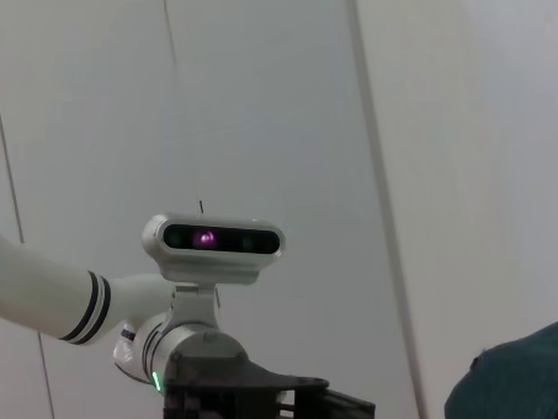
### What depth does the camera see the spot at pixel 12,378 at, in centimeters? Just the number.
146.1

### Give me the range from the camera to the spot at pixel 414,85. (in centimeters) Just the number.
126.6

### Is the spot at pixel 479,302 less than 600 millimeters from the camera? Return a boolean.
False

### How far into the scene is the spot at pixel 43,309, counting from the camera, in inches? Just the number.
25.6

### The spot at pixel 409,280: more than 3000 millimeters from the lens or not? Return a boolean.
False

